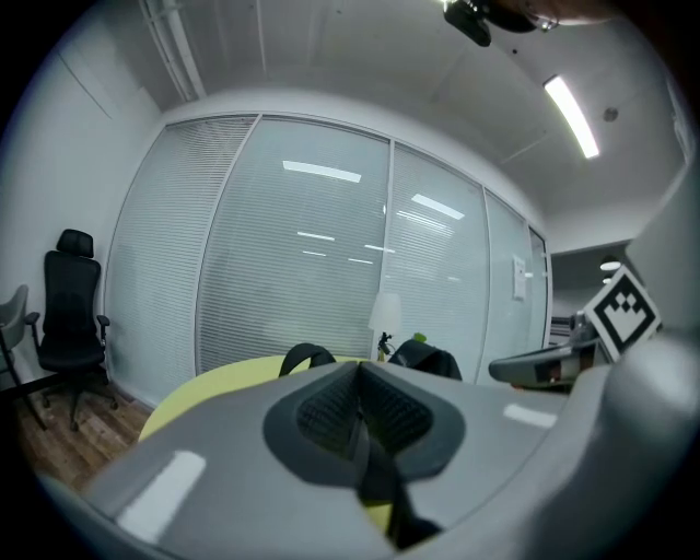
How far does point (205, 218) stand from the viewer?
2.529ft

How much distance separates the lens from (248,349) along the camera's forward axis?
2.598 feet

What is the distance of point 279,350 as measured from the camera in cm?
83.3

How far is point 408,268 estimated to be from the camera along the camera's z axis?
1.06 m

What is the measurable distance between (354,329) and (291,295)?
412mm

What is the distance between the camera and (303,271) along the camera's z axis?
902 millimetres

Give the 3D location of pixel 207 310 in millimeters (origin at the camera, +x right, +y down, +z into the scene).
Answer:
(-816, 173, 749)

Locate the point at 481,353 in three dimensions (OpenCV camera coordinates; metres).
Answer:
(1.174, 0.674, 1.190)

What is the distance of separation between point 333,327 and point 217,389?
0.63 metres

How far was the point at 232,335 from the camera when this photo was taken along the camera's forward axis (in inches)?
30.55

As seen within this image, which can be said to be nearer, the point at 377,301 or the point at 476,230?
the point at 377,301

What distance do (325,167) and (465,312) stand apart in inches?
59.09

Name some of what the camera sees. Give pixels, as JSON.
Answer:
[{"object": "looped strap", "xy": [307, 356]}]

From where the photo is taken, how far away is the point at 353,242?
3.235ft

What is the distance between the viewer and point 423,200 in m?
1.15

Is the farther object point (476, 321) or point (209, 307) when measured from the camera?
point (476, 321)

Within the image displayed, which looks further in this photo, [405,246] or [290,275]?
[405,246]

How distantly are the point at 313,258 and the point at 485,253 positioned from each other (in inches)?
59.12
